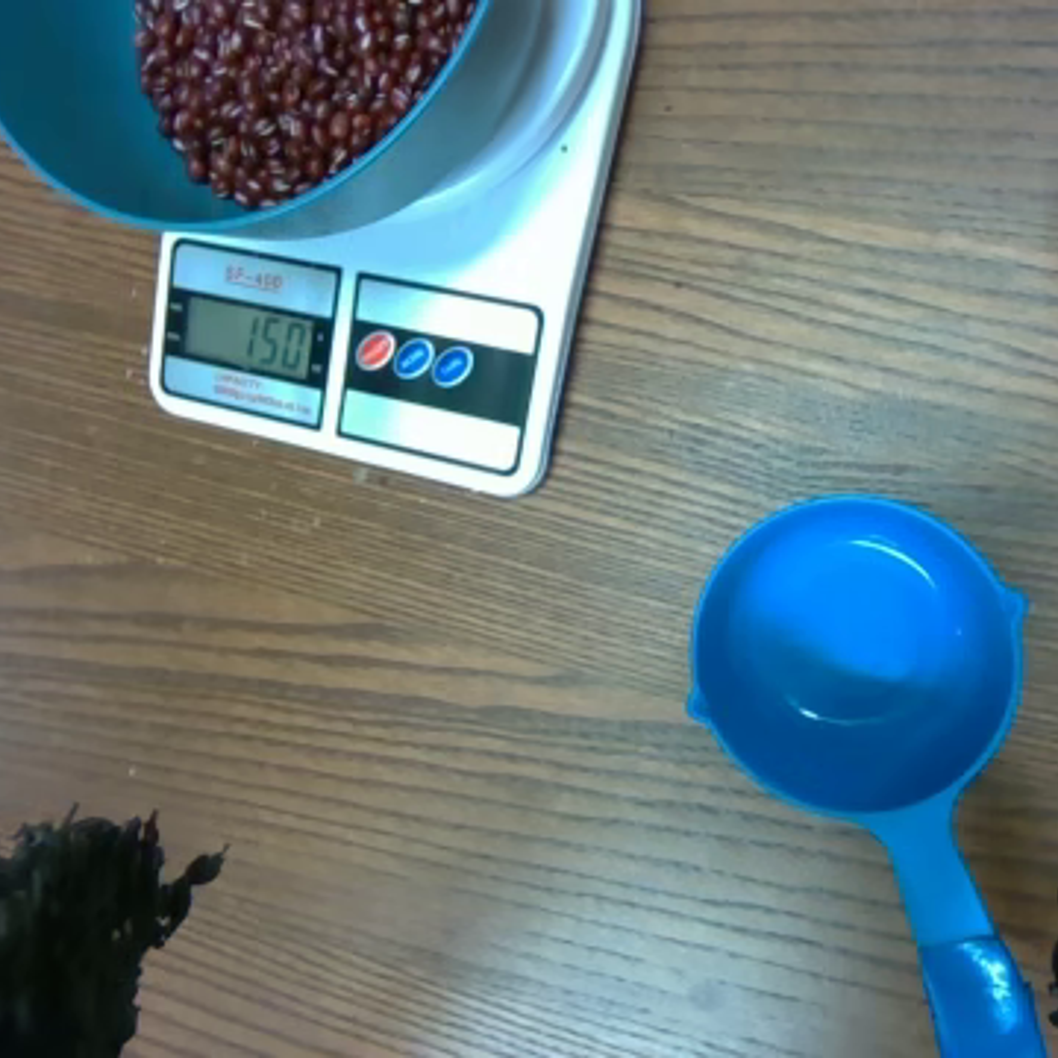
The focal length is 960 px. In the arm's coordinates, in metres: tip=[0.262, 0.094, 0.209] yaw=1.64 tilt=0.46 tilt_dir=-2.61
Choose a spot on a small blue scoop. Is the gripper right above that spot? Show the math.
Small blue scoop: pixel (859, 618)
Where the gripper would land: (766, 629)
Offset right in the picture ~ 0.027 m
Offset up in the picture ~ 0.003 m
Picture right, in the arm's axes = (cos(yaw), sin(yaw)) = (cos(1.64), sin(1.64)) = (-0.069, 0.998)
Picture up, in the arm's axes = (-sin(yaw), cos(yaw)) = (-0.998, -0.069)
Move = offset right * picture right + offset up * picture up = 0.027 * (-0.069, 0.998) + 0.003 * (-0.998, -0.069) = (-0.005, 0.027) m
Target = tip + move = (0.262, 0.094) + (-0.005, 0.027) = (0.257, 0.121) m
Distance to move = sqrt((-0.005)**2 + 0.027**2) = 0.027 m
Lined up (within 0.02 m)? 0.027 >= 0.02, so no
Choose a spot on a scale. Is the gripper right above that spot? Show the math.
Scale: pixel (362, 342)
Where the gripper would land: (766, 629)
Offset right in the picture ~ -0.138 m
Offset up in the picture ~ 0.091 m
Picture right, in the arm's axes = (cos(yaw), sin(yaw)) = (cos(1.64), sin(1.64)) = (-0.069, 0.998)
Picture up, in the arm's axes = (-sin(yaw), cos(yaw)) = (-0.998, -0.069)
Move = offset right * picture right + offset up * picture up = -0.138 * (-0.069, 0.998) + 0.091 * (-0.998, -0.069) = (-0.081, -0.144) m
Target = tip + move = (0.262, 0.094) + (-0.081, -0.144) = (0.181, -0.050) m
Distance to move = sqrt((-0.081)**2 + (-0.144)**2) = 0.165 m
Lined up (within 0.02 m)? 0.165 >= 0.02, so no
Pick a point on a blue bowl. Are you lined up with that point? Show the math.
Blue bowl: pixel (51, 54)
Where the gripper would land: (766, 629)
Offset right in the picture ~ -0.208 m
Offset up in the picture ~ 0.169 m
Picture right, in the arm's axes = (cos(yaw), sin(yaw)) = (cos(1.64), sin(1.64)) = (-0.069, 0.998)
Picture up, in the arm's axes = (-sin(yaw), cos(yaw)) = (-0.998, -0.069)
Move = offset right * picture right + offset up * picture up = -0.208 * (-0.069, 0.998) + 0.169 * (-0.998, -0.069) = (-0.154, -0.219) m
Target = tip + move = (0.262, 0.094) + (-0.154, -0.219) = (0.108, -0.125) m
Distance to move = sqrt((-0.154)**2 + (-0.219)**2) = 0.268 m
Lined up (within 0.02 m)? 0.268 >= 0.02, so no
